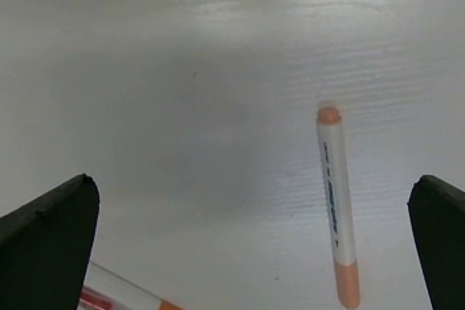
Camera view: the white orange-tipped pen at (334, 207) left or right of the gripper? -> right
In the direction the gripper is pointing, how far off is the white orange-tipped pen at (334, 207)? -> 0.07m
